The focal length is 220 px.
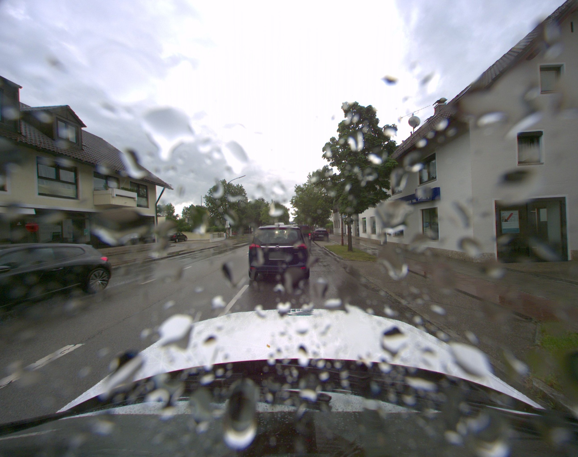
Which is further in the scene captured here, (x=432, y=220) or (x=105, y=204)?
(x=105, y=204)

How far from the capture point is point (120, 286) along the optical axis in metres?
6.33

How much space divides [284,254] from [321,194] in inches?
1325

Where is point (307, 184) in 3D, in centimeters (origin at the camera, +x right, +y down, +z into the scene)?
(269, -780, 4009)

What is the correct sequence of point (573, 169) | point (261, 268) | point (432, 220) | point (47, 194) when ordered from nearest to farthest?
point (261, 268) < point (573, 169) < point (432, 220) < point (47, 194)

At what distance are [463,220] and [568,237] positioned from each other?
3510 mm

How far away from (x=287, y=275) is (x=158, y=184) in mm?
20995

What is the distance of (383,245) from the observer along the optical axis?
16.9 meters

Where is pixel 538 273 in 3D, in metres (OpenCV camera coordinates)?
(6.94, 1.28, 6.12)

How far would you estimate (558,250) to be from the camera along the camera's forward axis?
813 cm

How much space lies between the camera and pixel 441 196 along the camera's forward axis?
9.85 metres

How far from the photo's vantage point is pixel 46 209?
12502 mm

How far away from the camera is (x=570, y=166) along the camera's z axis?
7924 millimetres

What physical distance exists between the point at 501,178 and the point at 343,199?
6102 mm

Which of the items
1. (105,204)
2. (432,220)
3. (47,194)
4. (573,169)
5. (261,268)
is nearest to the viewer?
(261,268)

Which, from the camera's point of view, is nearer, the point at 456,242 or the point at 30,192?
the point at 456,242

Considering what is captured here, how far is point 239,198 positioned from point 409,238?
1473 inches

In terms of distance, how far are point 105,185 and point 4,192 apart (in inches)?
197

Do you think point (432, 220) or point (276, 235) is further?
point (432, 220)

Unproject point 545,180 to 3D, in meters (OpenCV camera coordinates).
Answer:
(9.26, -1.70, 7.95)

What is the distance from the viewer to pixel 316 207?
36494 millimetres

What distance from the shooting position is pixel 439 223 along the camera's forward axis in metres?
10.0

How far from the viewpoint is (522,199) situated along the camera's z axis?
7.99 metres
